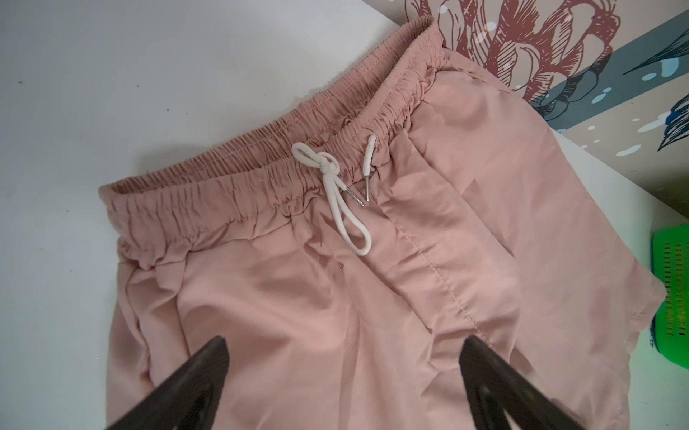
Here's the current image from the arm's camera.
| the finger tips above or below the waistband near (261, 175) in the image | Below. |
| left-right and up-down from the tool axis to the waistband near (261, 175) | 57 mm left; 30 mm up. |
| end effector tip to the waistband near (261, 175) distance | 124 mm. |
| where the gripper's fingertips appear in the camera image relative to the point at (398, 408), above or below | Above. |
